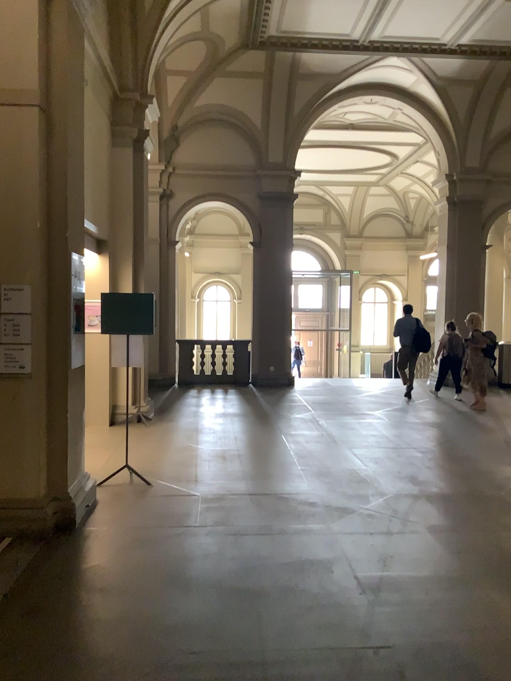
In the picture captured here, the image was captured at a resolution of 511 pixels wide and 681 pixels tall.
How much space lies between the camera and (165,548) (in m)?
3.87

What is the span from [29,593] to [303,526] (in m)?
1.97

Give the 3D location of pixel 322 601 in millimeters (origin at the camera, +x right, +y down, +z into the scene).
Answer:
(384, 1525, 3215)

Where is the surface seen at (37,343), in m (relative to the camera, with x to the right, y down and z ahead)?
(-1.61, 0.07, 4.18)

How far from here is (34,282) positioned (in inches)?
163

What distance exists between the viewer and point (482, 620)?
3043mm

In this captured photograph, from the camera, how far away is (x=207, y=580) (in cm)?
343

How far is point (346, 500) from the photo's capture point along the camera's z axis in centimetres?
482

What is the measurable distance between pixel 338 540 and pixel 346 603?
873 mm

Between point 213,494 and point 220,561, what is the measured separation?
4.07 ft

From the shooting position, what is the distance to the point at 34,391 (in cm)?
418

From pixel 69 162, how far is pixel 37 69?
0.67m

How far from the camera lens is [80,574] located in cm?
347

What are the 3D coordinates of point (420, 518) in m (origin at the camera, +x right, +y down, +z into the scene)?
(1.30, 1.46, 4.44)

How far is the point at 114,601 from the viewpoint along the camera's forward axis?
317 cm

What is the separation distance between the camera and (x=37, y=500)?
4.25 metres
